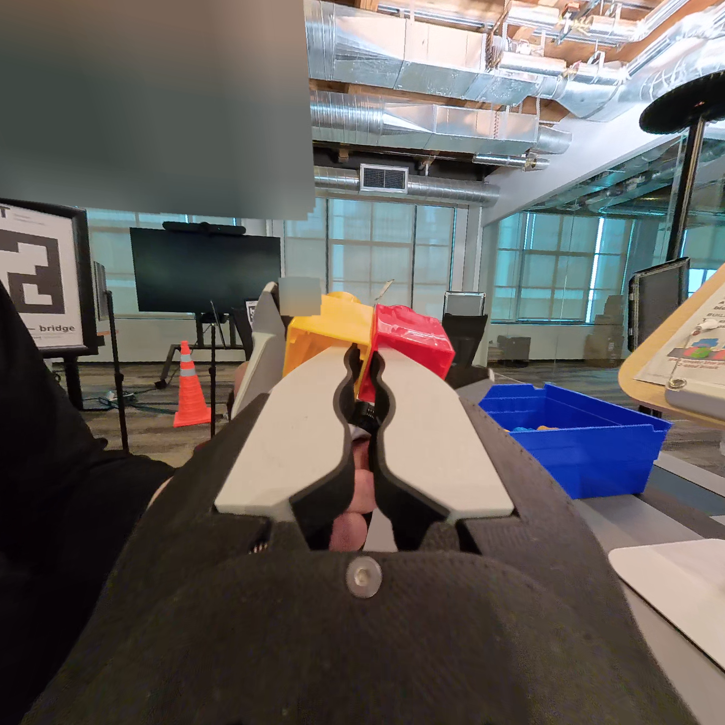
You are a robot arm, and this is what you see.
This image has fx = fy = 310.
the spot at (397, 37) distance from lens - 229.8 centimeters
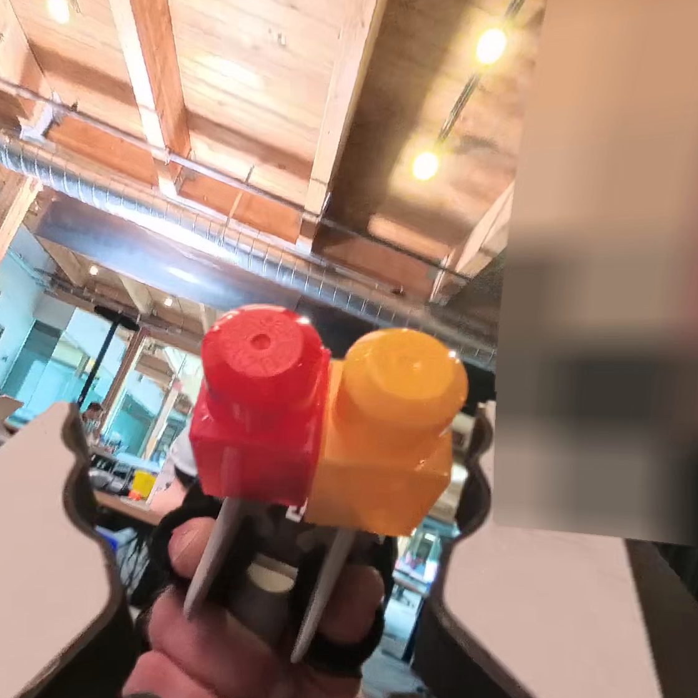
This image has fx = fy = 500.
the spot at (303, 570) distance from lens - 18.5 centimeters
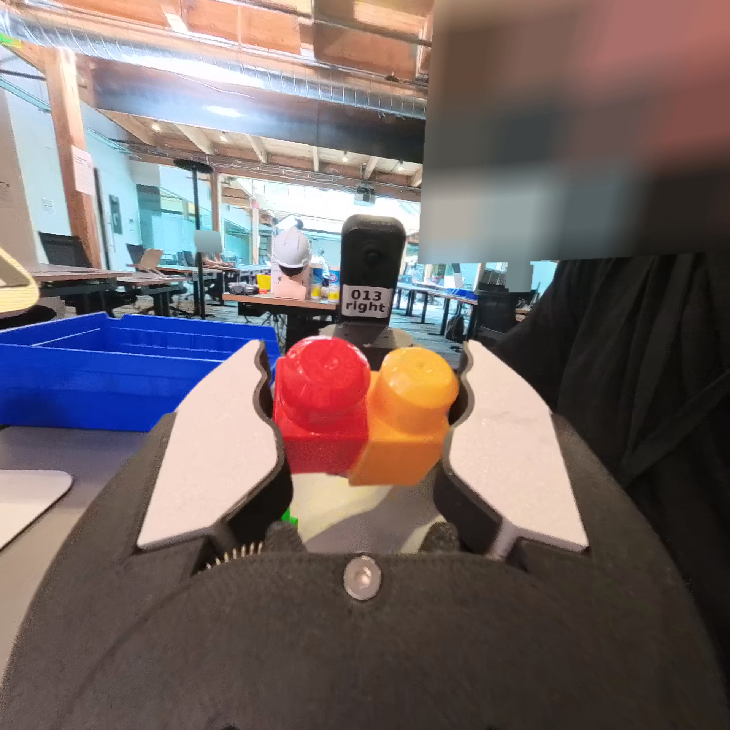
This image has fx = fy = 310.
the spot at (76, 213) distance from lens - 342.4 centimeters
